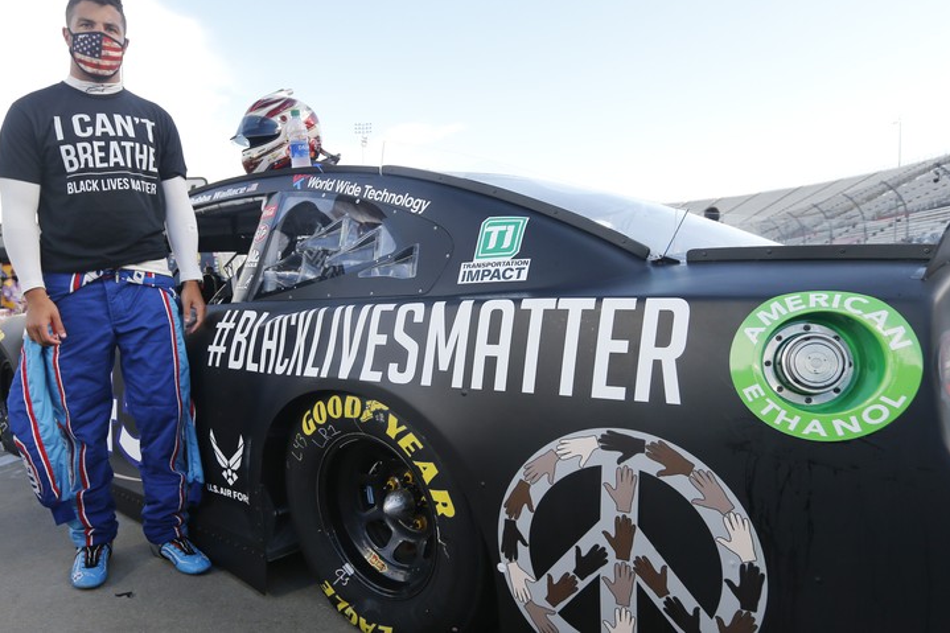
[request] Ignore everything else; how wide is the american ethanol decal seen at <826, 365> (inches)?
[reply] About 12.8 inches, judging by the image.
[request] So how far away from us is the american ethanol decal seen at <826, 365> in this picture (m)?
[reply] That's 1.269 meters.
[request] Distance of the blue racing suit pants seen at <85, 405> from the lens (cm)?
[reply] Looks like 221.7 centimeters.
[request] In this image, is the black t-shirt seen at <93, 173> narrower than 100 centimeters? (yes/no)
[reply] Yes.
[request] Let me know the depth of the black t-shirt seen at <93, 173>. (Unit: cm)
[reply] About 220.8 centimeters from the camera.
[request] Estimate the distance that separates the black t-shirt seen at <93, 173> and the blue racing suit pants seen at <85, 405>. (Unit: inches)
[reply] Roughly 27.1 inches in a straight line.
